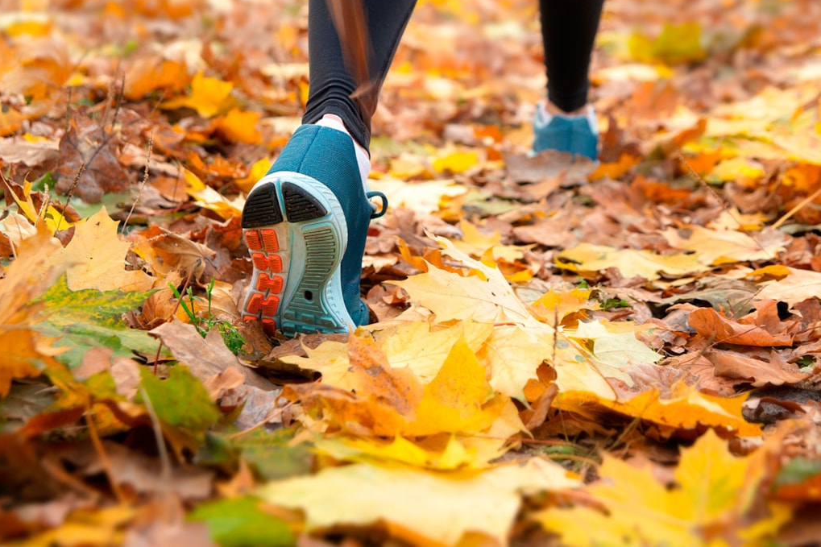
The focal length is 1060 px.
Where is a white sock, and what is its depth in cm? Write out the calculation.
Pixel: (358, 149)
Endpoints: (327, 114), (370, 173)
Size in the image = sqrt((370 - 327)^2 + (173 - 114)^2) = 73 px
Real size ≈ 6.1 cm
Depth = focal length * real size / size in the image = 1060 * 6.1 / 73 = 88.6 cm
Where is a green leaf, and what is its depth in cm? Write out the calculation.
Pixel: (93, 321)
Endpoints: (42, 312), (155, 338)
Size in the image = sqrt((155 - 42)^2 + (338 - 312)^2) = 116 px
Real size ≈ 7.9 cm
Depth = focal length * real size / size in the image = 1060 * 7.9 / 116 = 72.2 cm
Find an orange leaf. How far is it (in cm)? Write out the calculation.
Pixel: (668, 409)
Endpoints: (555, 398), (760, 428)
Size in the image = sqrt((760 - 555)^2 + (428 - 398)^2) = 207 px
Real size ≈ 14.1 cm
Depth = focal length * real size / size in the image = 1060 * 14.1 / 207 = 72.2 cm
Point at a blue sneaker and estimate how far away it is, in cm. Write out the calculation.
Pixel: (309, 238)
Endpoints: (298, 333), (321, 128)
Size in the image = sqrt((321 - 298)^2 + (333 - 128)^2) = 206 px
Real size ≈ 16.4 cm
Depth = focal length * real size / size in the image = 1060 * 16.4 / 206 = 84.4 cm
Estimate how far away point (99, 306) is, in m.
0.73
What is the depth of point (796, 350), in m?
0.88
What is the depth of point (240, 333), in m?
0.86
